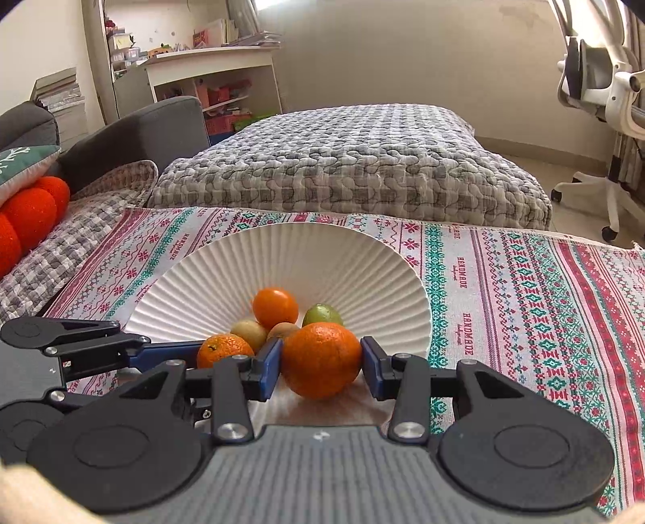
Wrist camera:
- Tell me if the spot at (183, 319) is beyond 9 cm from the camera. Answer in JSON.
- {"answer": true}
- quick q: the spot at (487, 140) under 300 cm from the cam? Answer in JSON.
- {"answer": true}
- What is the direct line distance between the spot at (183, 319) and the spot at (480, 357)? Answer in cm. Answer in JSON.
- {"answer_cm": 21.8}
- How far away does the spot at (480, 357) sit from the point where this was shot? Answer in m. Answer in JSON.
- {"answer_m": 0.176}
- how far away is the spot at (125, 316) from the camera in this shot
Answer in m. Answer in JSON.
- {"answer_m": 0.250}
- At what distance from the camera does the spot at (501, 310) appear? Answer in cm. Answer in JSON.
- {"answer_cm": 20.4}
